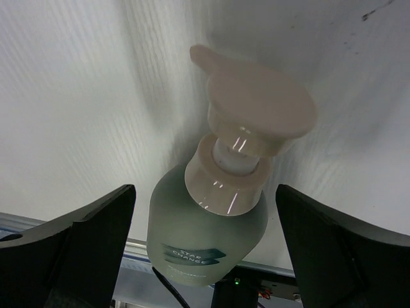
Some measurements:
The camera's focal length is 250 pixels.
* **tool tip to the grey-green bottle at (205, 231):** 1.0 inches
